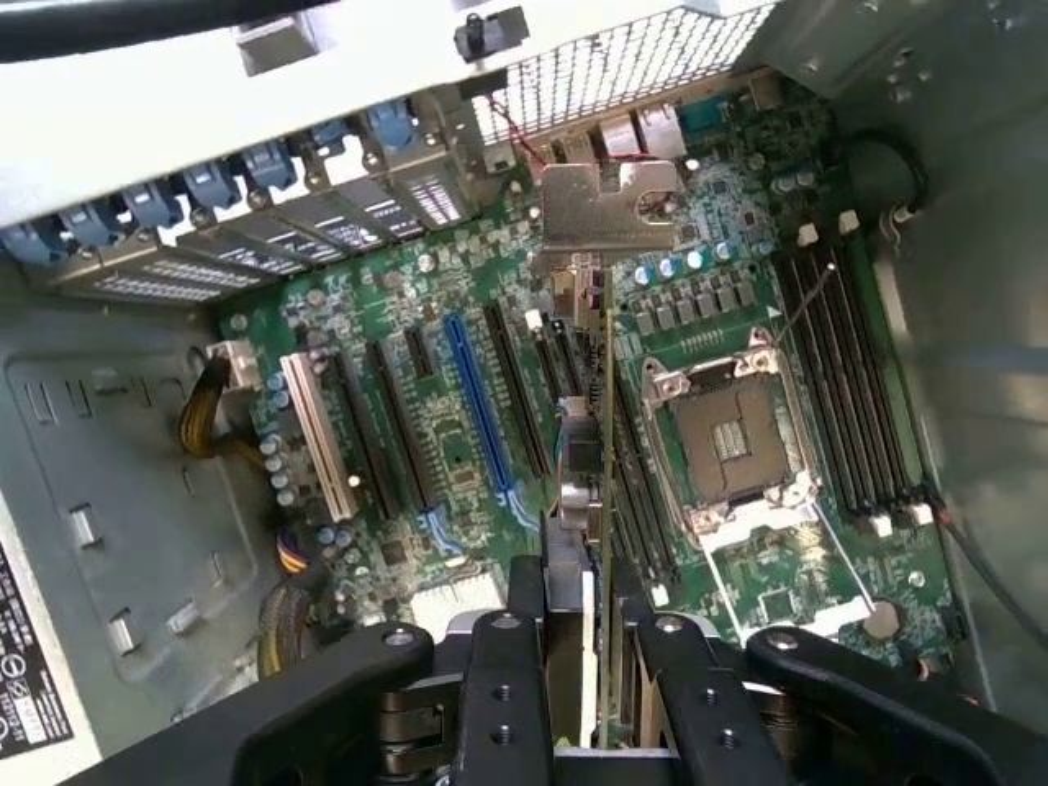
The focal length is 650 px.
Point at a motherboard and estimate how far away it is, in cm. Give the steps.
Location: (423, 361)
Edges: (282, 522), (895, 361)
Size in pixels = sqrt((895 - 282)**2 + (522 - 361)**2) = 634 px
Actual size ~ 31.9 cm
Depth = focal length * actual size / size in pixels = 650 * 31.9 / 634 = 32.7 cm
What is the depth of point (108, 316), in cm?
25.5
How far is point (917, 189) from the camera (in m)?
0.266
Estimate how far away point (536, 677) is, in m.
0.090
